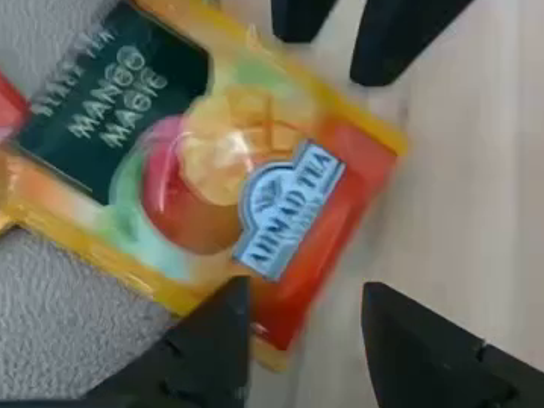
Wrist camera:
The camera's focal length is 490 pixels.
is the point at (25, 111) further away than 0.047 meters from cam yes
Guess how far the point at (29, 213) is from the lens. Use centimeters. 10.2
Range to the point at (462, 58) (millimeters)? 158
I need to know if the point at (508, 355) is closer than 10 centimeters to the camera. yes
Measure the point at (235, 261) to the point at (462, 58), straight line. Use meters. 0.103
